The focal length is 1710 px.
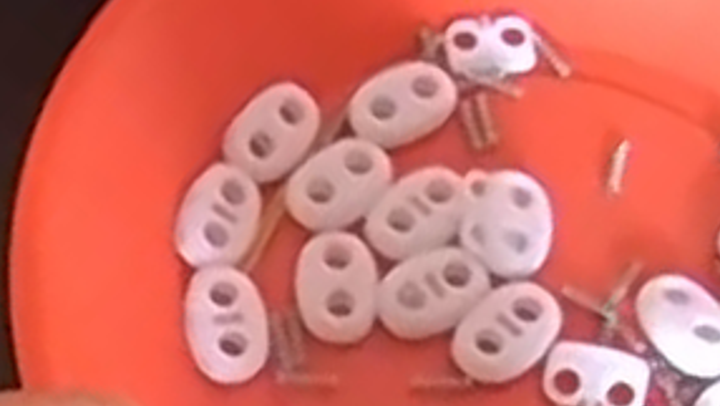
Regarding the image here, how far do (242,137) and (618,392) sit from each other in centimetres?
8.7

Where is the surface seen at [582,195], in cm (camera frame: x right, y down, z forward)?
(4.4, -0.1, 34.5)

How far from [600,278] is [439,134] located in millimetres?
43

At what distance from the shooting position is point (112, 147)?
32.6 cm

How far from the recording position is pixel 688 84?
1.188 feet

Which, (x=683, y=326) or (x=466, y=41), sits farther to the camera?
(x=466, y=41)

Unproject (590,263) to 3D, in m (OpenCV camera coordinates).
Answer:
(0.044, 0.012, 0.337)

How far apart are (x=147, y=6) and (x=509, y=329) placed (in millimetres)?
94

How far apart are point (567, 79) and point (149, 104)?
8.8cm

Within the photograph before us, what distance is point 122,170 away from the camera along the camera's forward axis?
1.067ft

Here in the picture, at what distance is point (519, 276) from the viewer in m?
0.329

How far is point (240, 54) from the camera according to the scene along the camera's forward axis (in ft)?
1.124

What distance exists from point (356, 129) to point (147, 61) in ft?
0.145

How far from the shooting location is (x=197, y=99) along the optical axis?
33.7 cm

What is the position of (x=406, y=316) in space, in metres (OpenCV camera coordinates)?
(0.009, 0.021, 0.325)

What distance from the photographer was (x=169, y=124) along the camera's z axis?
0.333m

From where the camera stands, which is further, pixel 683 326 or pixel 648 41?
pixel 648 41

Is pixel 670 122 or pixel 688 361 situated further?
pixel 670 122

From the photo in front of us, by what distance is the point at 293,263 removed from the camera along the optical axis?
1.086 feet

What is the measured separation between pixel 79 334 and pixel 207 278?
2.9 centimetres

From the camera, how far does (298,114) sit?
34.4 centimetres
